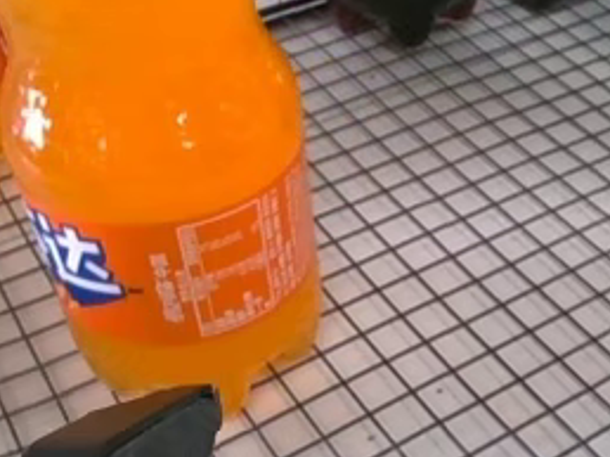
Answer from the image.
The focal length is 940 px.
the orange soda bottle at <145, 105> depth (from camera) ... 18.7 cm.
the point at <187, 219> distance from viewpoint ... 19.7 cm.
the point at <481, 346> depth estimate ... 24.7 cm.
